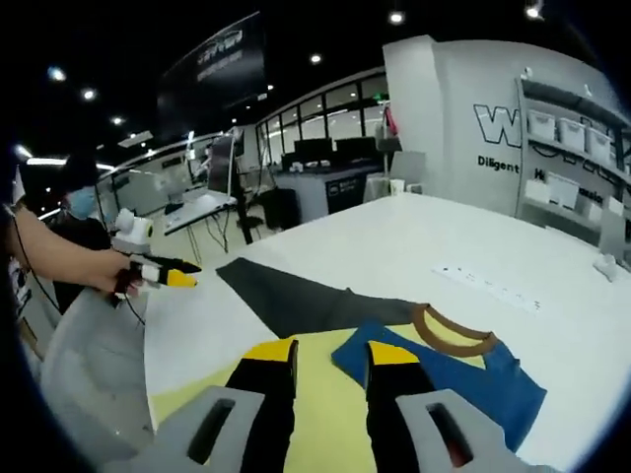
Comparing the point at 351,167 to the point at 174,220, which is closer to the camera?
the point at 174,220

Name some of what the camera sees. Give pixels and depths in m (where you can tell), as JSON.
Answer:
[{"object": "person", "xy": [79, 227]}, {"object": "yellow cloth", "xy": [329, 415], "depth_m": 0.174}, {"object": "white power strip", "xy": [488, 286], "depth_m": 0.318}, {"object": "brown collar", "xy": [454, 332], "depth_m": 0.246}]

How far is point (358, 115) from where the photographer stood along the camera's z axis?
3364 millimetres

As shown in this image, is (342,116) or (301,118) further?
(301,118)

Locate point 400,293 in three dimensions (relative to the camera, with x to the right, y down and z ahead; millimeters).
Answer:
(131, 82, 351)

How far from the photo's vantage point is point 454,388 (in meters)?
0.170

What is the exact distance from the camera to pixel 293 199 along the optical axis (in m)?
2.625

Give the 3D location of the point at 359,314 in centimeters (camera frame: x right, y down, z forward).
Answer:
(5.1, 10.6, 31.4)

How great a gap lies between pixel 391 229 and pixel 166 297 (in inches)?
25.72

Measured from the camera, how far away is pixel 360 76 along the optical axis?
2.739m

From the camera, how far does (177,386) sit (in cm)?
19.1

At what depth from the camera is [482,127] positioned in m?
1.570

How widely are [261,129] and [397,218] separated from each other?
6.466 metres

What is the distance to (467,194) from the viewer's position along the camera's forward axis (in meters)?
2.041

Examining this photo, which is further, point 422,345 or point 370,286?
point 370,286

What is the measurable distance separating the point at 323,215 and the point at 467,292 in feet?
6.851

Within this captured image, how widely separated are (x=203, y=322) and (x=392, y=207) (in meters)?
0.750

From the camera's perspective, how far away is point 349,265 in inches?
17.80
